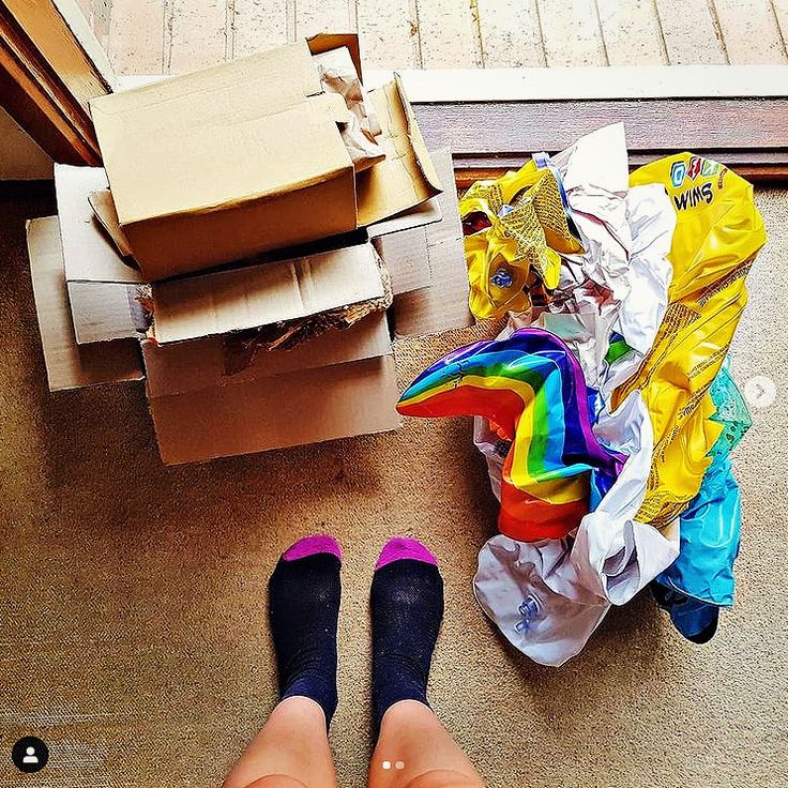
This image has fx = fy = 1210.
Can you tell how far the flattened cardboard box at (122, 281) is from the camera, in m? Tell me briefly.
1.58 meters.
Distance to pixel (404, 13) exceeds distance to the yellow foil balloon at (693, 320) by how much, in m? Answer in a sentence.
It's 0.31 meters deeper.
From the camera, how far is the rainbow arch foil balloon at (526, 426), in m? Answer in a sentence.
The depth is 1.66 meters.
